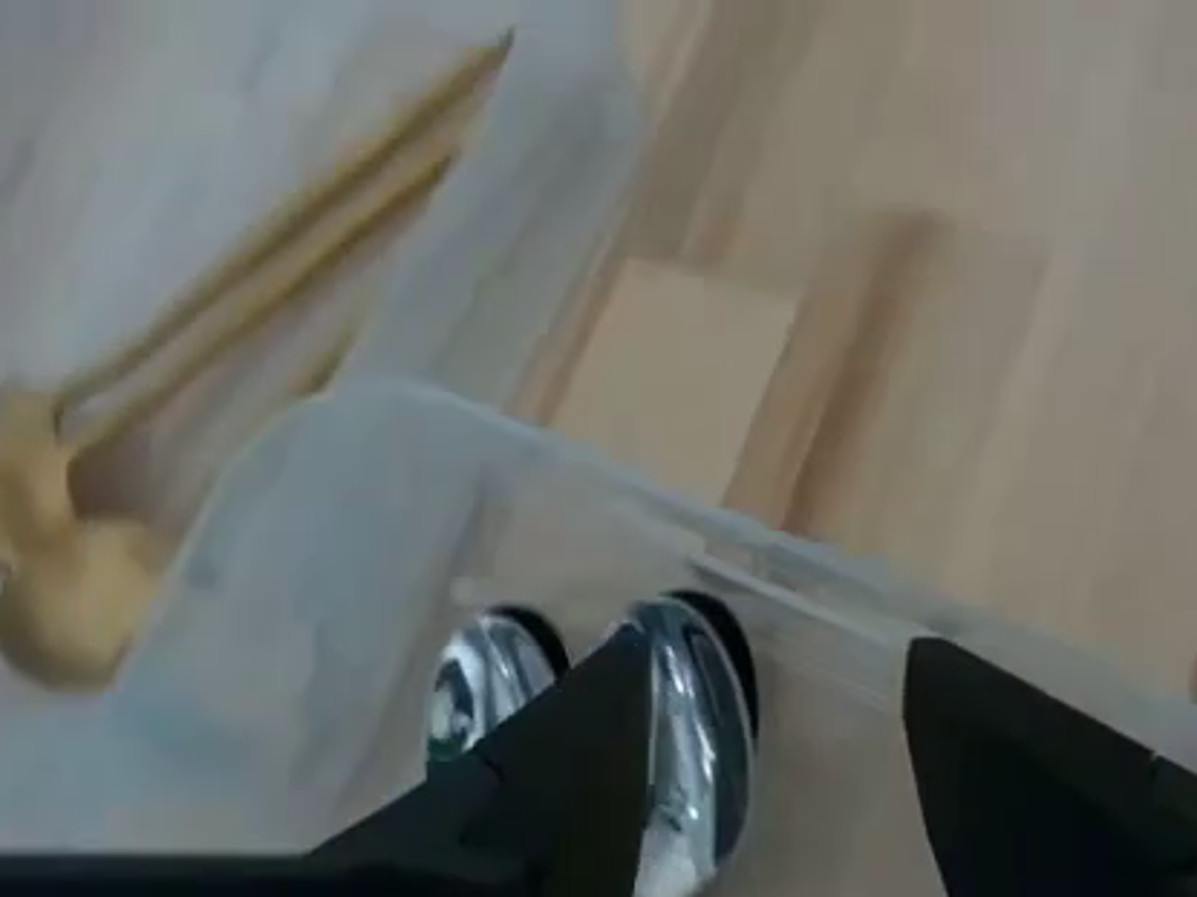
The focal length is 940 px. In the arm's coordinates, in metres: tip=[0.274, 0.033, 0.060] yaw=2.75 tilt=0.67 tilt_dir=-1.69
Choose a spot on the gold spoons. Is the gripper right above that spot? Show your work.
Gold spoons: pixel (56, 549)
Spot straight below the gripper: (843, 734)
Error right in the image ~ -0.163 m
Error up in the image ~ 0.040 m
Image right, in the arm's axes = (cos(yaw), sin(yaw)) = (cos(2.75), sin(2.75)) = (-0.924, 0.382)
Image up, in the arm's axes = (-sin(yaw), cos(yaw)) = (-0.382, -0.924)
Move = error right * image right + error up * image up = -0.163 * (-0.924, 0.382) + 0.040 * (-0.382, -0.924) = (0.135, -0.099) m
Target = tip + move = (0.274, 0.033) + (0.135, -0.099) = (0.409, -0.066) m
Distance to move = sqrt(0.135**2 + (-0.099)**2) = 0.167 m
Lined up (within 0.02 m)? 0.167 >= 0.02, so no
